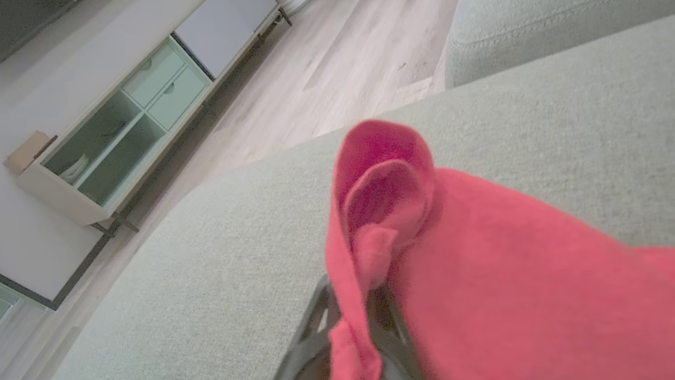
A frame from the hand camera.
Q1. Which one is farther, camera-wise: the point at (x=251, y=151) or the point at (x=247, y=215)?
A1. The point at (x=251, y=151).

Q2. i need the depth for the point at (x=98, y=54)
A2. Approx. 7.4 feet.

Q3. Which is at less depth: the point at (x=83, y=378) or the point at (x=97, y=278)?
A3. The point at (x=83, y=378).

